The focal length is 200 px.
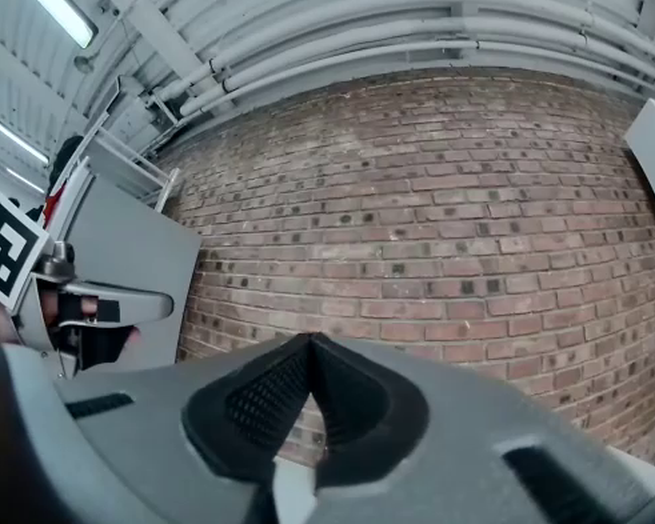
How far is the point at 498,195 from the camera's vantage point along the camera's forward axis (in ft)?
1.776

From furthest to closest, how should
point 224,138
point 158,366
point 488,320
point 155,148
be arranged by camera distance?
point 155,148
point 224,138
point 158,366
point 488,320

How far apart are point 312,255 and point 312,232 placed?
0.085 meters

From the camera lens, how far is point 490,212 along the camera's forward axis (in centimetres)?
54.1

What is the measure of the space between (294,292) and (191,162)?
1324 mm

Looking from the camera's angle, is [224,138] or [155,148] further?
[155,148]

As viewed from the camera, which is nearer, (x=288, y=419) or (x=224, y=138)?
(x=288, y=419)

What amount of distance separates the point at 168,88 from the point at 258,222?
4.645 feet

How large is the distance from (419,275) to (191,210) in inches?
46.35

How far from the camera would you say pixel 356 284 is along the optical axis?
2.019 ft

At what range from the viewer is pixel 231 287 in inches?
29.50

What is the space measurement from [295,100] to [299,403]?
4.679 ft

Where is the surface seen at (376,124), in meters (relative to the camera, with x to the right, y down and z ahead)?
(0.231, -0.603, 0.764)

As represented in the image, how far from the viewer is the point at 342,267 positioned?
0.644 meters

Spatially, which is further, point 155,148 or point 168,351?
point 155,148

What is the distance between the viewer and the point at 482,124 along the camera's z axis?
2.004 feet

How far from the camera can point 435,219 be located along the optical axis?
59.3 cm

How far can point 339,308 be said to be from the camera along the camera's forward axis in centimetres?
61.1

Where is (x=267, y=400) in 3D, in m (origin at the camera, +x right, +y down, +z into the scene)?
(-0.023, 0.058, 0.074)

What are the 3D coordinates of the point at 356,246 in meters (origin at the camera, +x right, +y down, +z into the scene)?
(0.095, -0.051, 0.648)

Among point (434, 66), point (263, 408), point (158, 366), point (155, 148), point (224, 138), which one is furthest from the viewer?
point (155, 148)

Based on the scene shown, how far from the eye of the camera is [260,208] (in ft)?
2.683

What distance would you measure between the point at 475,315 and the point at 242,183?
3.543ft
